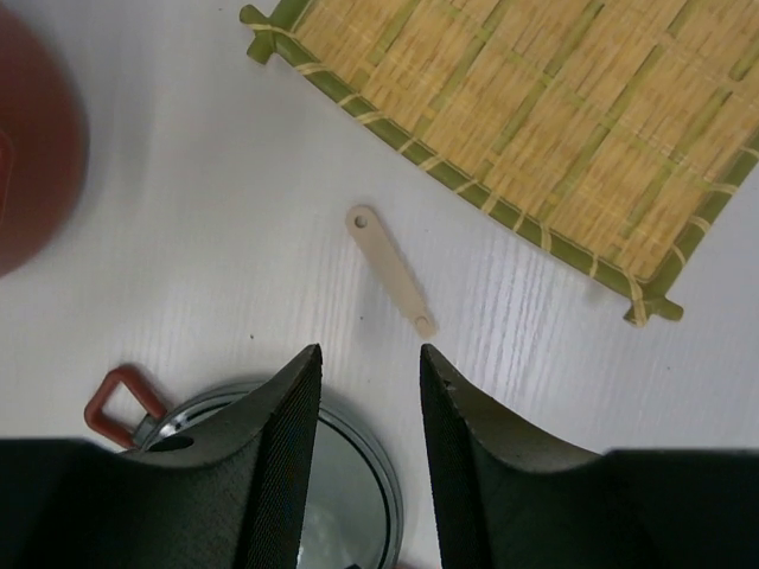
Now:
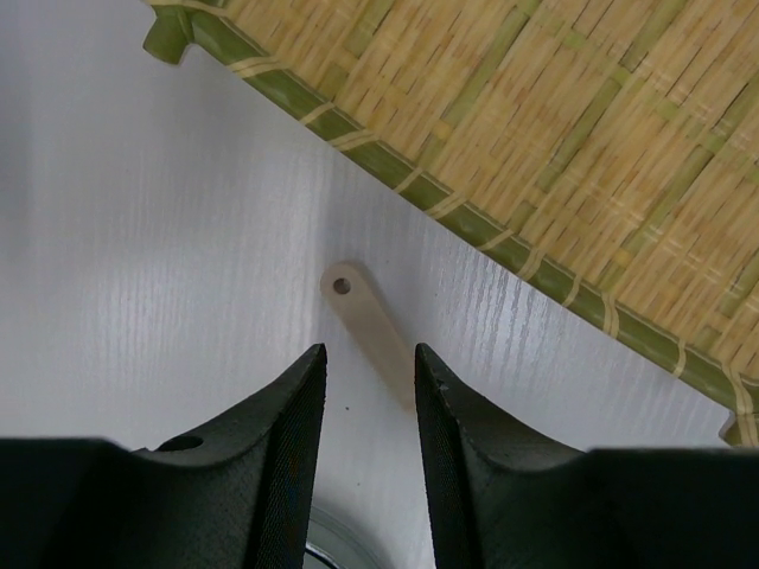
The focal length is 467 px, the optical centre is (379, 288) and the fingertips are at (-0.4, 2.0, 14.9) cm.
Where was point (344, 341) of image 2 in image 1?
[361, 262]
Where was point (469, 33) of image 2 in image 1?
[446, 52]
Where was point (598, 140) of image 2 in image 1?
[532, 120]
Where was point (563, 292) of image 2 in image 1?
[512, 221]
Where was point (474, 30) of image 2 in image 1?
[450, 50]
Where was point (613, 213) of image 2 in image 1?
[545, 169]
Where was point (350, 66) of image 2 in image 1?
[370, 71]
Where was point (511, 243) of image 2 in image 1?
[476, 188]
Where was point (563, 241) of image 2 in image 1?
[512, 187]
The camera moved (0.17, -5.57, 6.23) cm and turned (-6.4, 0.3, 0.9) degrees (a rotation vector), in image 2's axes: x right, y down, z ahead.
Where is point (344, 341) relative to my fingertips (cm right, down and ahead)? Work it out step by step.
Match in image 1: (361, 262)
Lens distortion: small
Corrected for the turn = (361, 262) rotated by (6.4, -0.3, -0.9) degrees = (357, 209)
Parallax in y = 209 - 341 = -132 px
Pixels from centre = 209 - 288 = -79 px
Depth = (focal length · move down - pixels from centre · move ahead) / parallax = (467 · (-5.57) - (-79) · 6.23) / (-132) = (-2601.19 - (-492.17)) / (-132) = -2109.02 / (-132) = 16.0 cm
Right of the camera = (x - centre x) · depth / focal length = (344 - 379) · 16.0 / 467 = -1.2 cm
Down from the camera = (y - centre y) · depth / focal length = (341 - 288) · 16.0 / 467 = 1.8 cm
From the fingertips = (right, down, depth) - fingertips = (-1.2, 1.8, 16.0) - (-0.4, 2.0, 14.9) = (-0.8, -0.2, 1.1) cm
Would the fingertips close on that exact spot? maybe
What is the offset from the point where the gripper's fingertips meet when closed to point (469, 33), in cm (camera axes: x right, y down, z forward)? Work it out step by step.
Match in image 1: (446, 52)
Lens distortion: small
Corrected for the turn = (446, 52) rotated by (6.4, -0.3, -0.9) degrees = (444, -19)
Parallax in y = -19 - 33 = -52 px
Pixels from centre = -19 - 288 = -307 px
Depth = (focal length · move down - pixels from centre · move ahead) / parallax = (467 · (-5.57) - (-307) · 6.23) / (-52) = (-2601.19 - (-1912.61)) / (-52) = -688.58 / (-52) = 13.2 cm
Right of the camera = (x - centre x) · depth / focal length = (469 - 379) · 13.2 / 467 = 2.5 cm
Down from the camera = (y - centre y) · depth / focal length = (33 - 288) · 13.2 / 467 = -7.2 cm
From the fingertips = (right, down, depth) - fingertips = (2.5, -7.2, 13.2) - (-0.4, 2.0, 14.9) = (2.9, -9.2, -1.7) cm
Would the fingertips close on that exact spot? no
